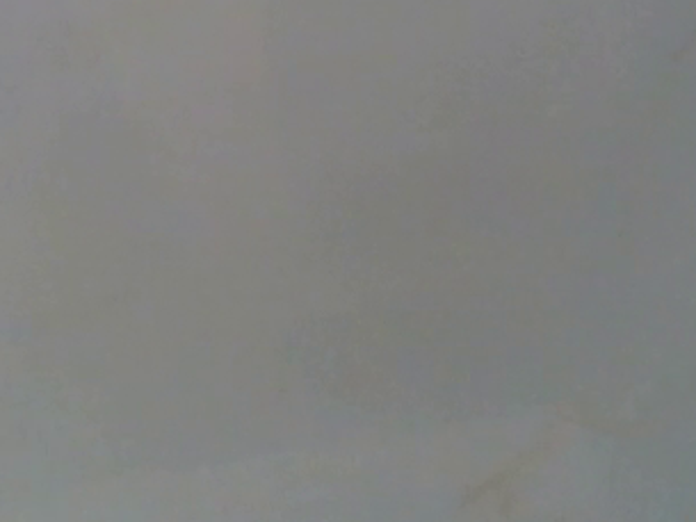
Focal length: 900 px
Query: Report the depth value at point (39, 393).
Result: 24.7 cm.
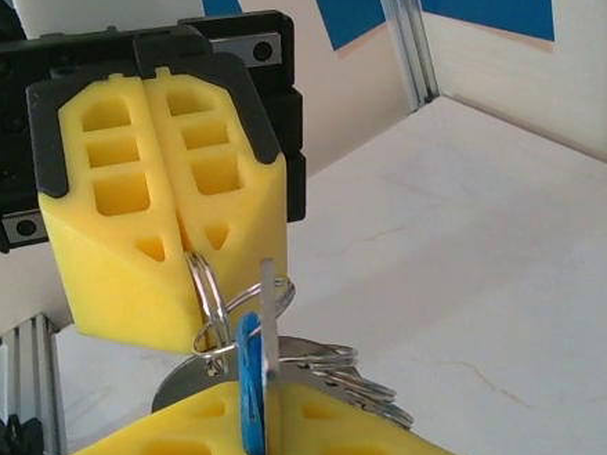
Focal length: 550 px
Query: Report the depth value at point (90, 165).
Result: 10.8 cm.
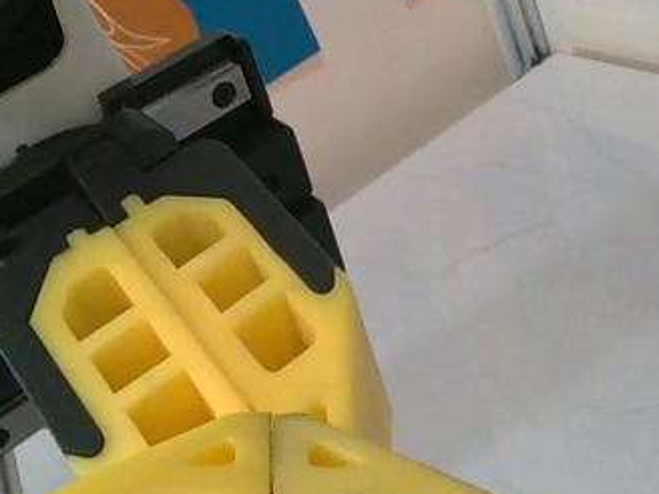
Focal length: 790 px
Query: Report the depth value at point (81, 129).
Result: 16.2 cm.
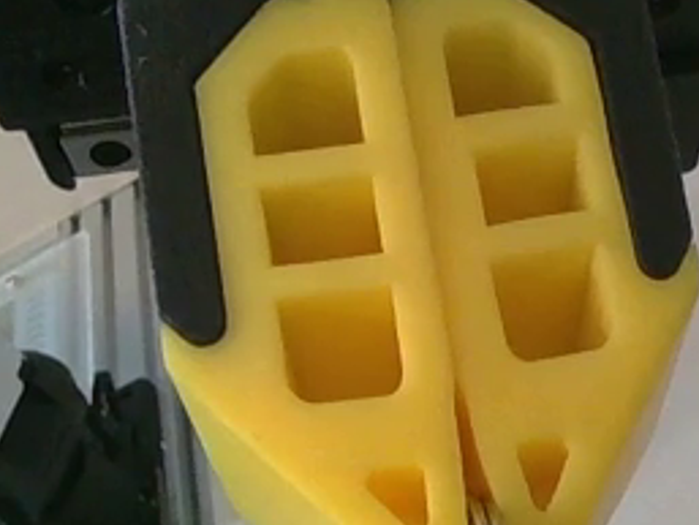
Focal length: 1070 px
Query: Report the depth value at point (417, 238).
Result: 9.8 cm.
